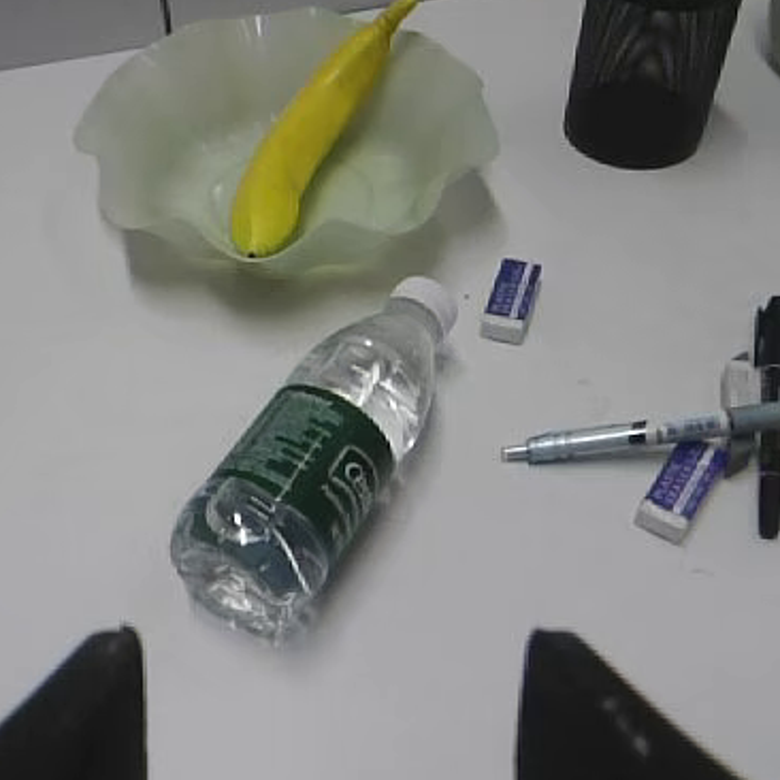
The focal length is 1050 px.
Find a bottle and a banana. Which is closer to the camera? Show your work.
Bottle: at (265, 531), depth ~ 35.5 cm
Banana: at (265, 216), depth ~ 51.3 cm
Comparison: 35.5 < 51.3
Closer to the camera: bottle
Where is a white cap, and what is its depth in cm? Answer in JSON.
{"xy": [420, 290], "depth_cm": 44.5}
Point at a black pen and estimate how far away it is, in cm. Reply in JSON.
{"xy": [770, 318], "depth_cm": 49.3}
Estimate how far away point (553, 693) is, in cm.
10.2
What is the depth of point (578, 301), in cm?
52.0
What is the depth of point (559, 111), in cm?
62.8
